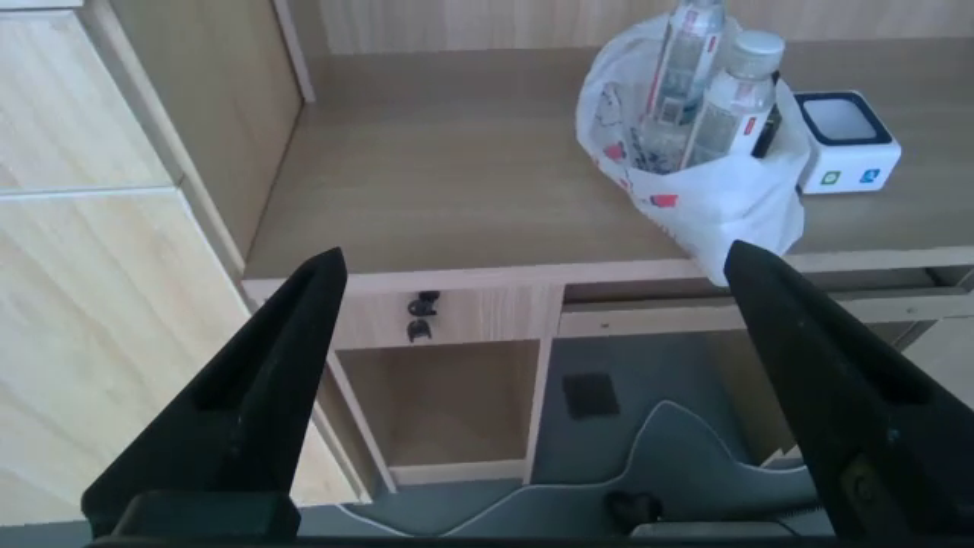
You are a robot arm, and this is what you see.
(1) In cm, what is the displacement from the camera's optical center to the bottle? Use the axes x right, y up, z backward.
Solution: (18.9, 14.1, -36.9)
